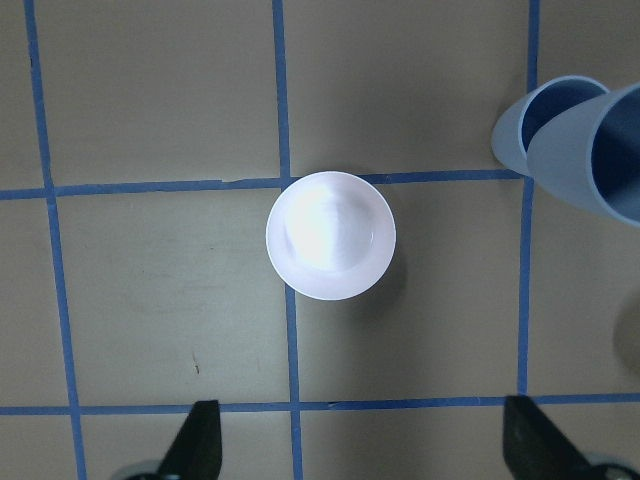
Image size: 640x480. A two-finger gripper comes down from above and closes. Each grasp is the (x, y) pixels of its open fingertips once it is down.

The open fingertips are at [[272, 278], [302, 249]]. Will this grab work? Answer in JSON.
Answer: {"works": true}

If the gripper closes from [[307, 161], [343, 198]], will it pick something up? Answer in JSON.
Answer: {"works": false, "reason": "slips"}

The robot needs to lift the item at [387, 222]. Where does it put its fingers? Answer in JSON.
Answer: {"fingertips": [[337, 151], [346, 220]]}

